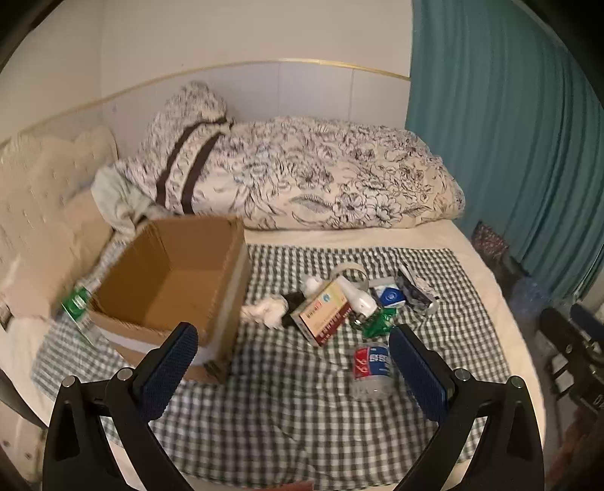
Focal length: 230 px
Query: Which one is farther, camera-wise: the red-and-cream medicine carton at (323, 314) or the blue-and-white packet at (391, 297)?
A. the blue-and-white packet B. the red-and-cream medicine carton
Result: A
Query: From the camera, how far is the open box at (170, 280)?
A. 50.9 cm B. 12.8 cm C. 25.6 cm D. 101.4 cm
Result: A
Query: How far back from the lens is the green wrapper at (378, 321)?
A. 41.2 cm B. 23.2 cm
Result: A
Query: How far into the scene is pixel (214, 72), counting from the camera?
A. 161.2 cm B. 95.4 cm
Result: B
Query: distance from camera to the white bottle at (359, 298)?
A. 24.0 cm B. 43.4 cm
Result: B
Query: What's the range from the camera to the checked cloth at (302, 408)?
A. 56.6 cm B. 30.6 cm
Result: B
